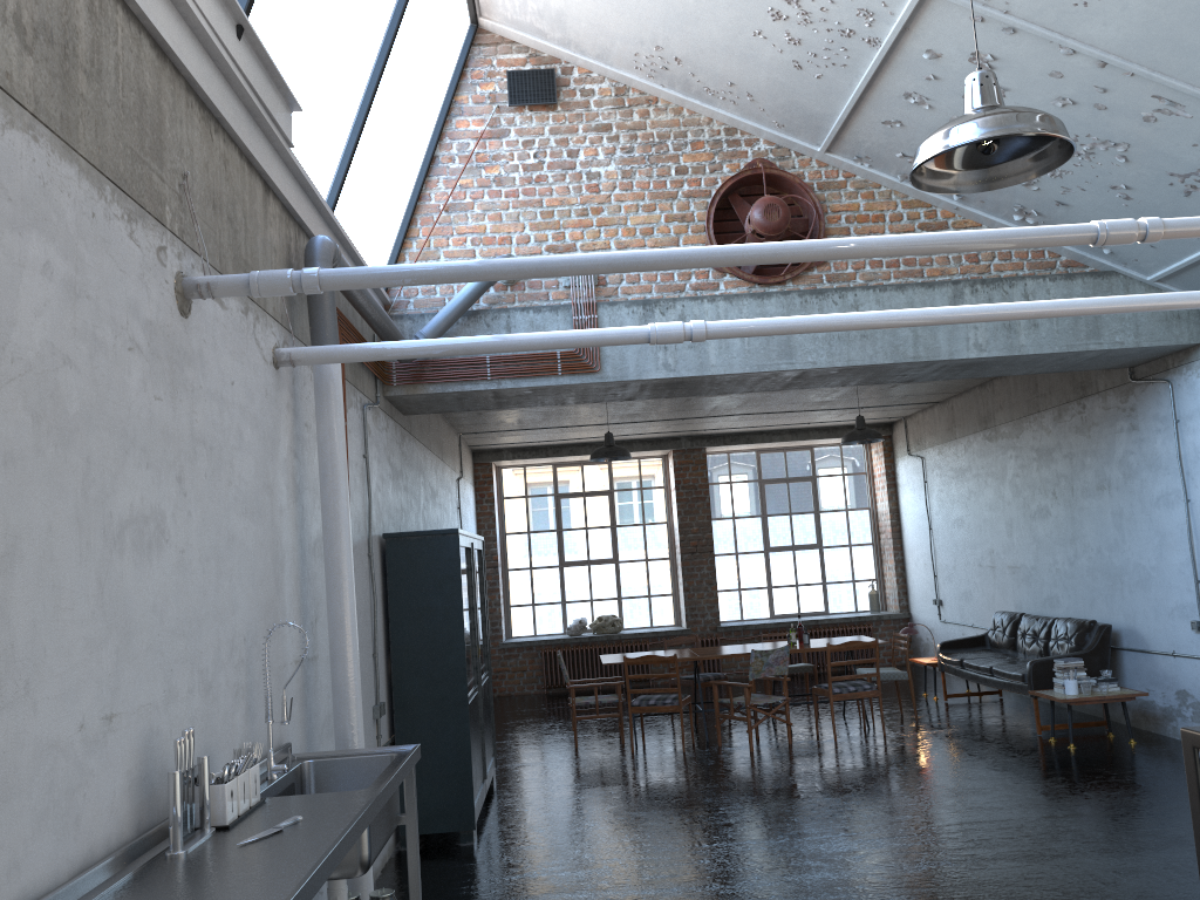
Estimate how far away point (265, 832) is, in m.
3.40
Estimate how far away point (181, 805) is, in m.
3.32
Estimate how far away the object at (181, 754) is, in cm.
330.8
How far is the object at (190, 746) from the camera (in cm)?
339.0
